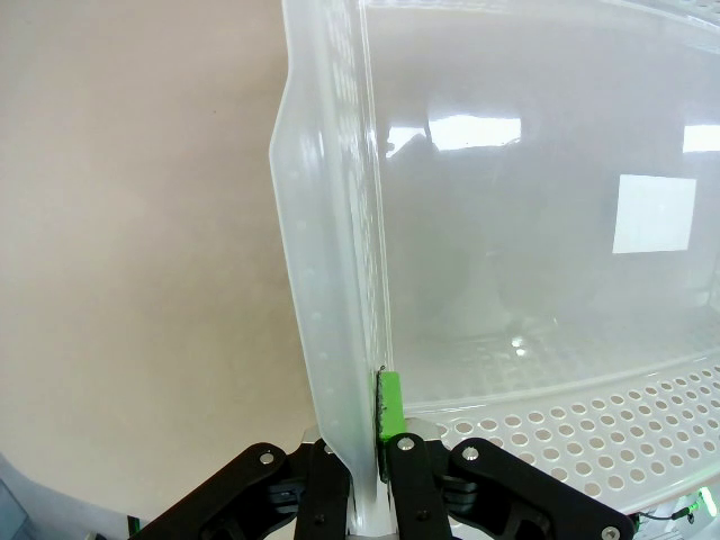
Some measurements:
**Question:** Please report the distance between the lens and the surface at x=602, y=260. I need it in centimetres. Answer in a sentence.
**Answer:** The surface at x=602, y=260 sits 17.0 cm from the camera.

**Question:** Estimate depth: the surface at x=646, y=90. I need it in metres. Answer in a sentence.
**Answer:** From where the picture was taken, the surface at x=646, y=90 is about 0.137 m away.

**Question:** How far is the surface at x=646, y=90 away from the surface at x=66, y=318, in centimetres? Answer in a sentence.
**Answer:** The surface at x=66, y=318 lies at a distance from the surface at x=646, y=90 of about 33.9 cm.

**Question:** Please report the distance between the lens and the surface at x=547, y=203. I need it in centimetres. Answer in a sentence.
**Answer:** Relative to the camera, the surface at x=547, y=203 sits at a depth of 16.2 cm.

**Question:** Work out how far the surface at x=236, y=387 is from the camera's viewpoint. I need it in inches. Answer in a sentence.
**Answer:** The range from the camera to the surface at x=236, y=387 is 8.4 in.

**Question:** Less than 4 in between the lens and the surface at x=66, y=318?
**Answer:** No.

